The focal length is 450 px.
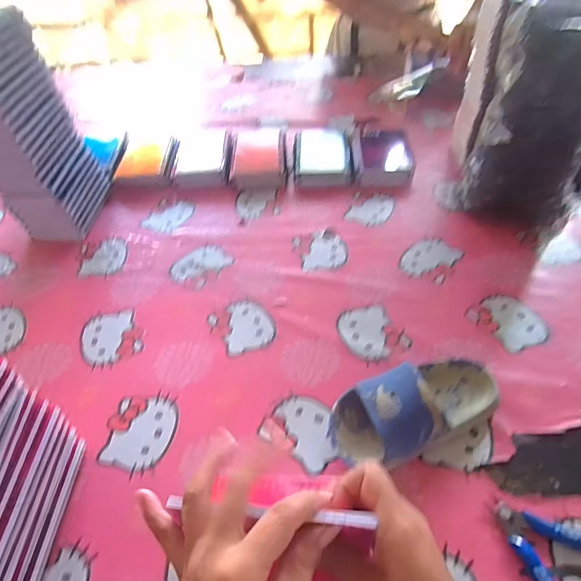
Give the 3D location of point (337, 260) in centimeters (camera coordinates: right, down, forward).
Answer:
(6.5, -4.2, 62.6)

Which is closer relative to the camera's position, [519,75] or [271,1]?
[519,75]

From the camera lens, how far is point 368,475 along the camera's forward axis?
0.935 ft

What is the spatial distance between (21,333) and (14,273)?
0.405ft

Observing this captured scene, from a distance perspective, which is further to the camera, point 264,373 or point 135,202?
point 135,202

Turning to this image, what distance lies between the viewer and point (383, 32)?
1.184m

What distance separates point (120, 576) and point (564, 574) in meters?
0.364

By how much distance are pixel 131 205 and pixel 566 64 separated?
2.072 ft

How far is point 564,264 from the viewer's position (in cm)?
60.3

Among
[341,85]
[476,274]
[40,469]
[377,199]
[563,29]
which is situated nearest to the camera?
[40,469]

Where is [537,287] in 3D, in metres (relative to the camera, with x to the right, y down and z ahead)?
(0.318, -0.004, 0.579)

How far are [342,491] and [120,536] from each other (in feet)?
0.758

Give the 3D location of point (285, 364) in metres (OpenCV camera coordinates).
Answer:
(-0.006, 0.084, 0.514)

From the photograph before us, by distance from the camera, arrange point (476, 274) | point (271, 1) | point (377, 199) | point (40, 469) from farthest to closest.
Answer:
point (271, 1), point (377, 199), point (476, 274), point (40, 469)

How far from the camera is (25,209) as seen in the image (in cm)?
64.8

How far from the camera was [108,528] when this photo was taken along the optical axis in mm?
405

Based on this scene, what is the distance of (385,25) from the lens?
1170 mm

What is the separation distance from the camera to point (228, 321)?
22.16 inches

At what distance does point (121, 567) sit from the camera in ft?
1.252

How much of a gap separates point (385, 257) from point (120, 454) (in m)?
0.408

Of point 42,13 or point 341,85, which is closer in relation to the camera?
point 341,85

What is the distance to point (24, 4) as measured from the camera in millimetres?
1895

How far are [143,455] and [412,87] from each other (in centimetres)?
82.5
